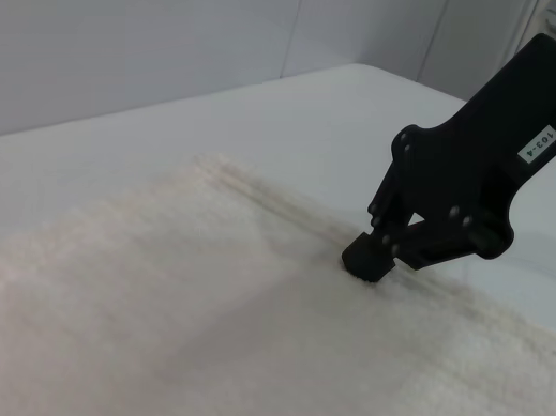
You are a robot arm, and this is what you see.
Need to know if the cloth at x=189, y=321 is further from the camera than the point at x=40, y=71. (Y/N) N
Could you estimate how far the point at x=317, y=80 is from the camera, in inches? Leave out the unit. 27.1
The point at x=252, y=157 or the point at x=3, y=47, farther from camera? point at x=252, y=157
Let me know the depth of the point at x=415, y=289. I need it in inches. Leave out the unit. 14.2
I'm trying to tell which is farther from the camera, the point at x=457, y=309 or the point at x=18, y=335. point at x=457, y=309
